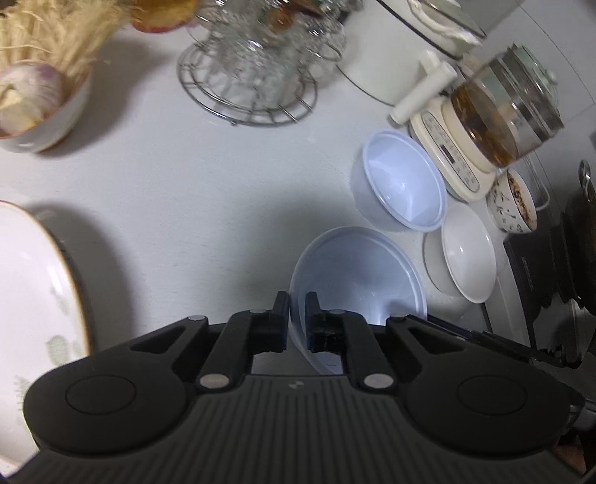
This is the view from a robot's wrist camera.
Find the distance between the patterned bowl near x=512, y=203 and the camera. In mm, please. 346 millimeters
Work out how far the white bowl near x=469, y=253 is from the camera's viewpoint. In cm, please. 31.5 centimeters
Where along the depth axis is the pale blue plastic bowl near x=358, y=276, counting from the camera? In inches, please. 8.3 inches
